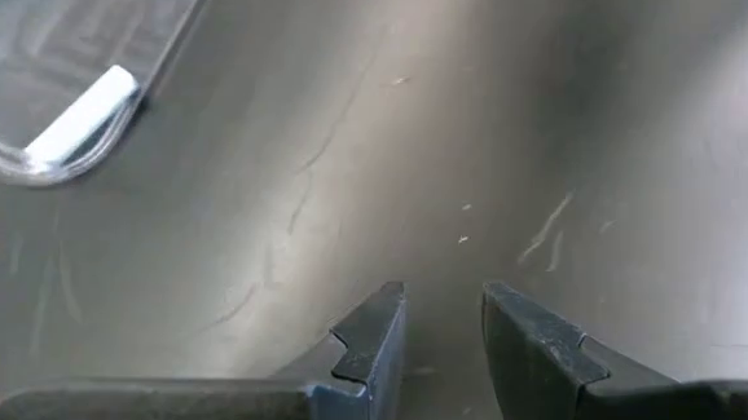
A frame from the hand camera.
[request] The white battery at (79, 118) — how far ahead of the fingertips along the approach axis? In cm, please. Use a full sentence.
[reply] To be level with the white battery at (79, 118), the gripper must still advance 6.2 cm.
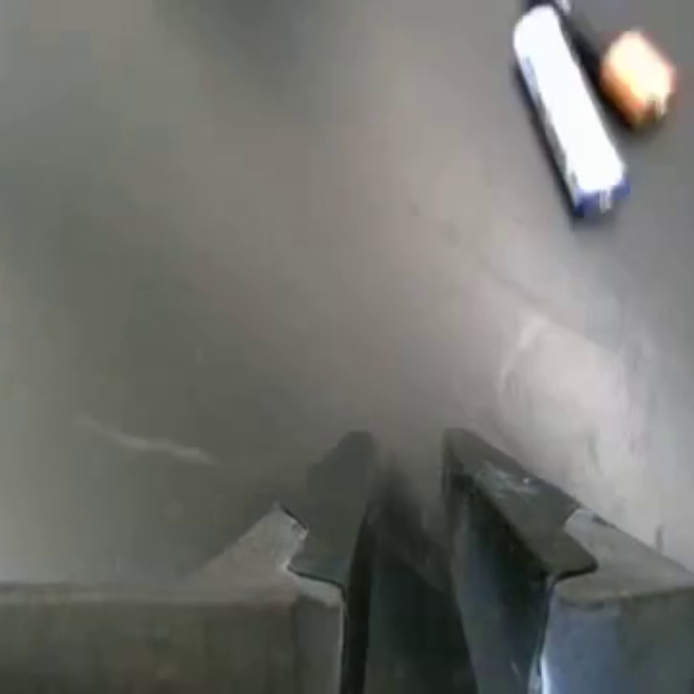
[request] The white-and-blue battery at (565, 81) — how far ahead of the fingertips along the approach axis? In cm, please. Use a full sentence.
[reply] To be level with the white-and-blue battery at (565, 81), the gripper must still advance 4.0 cm.
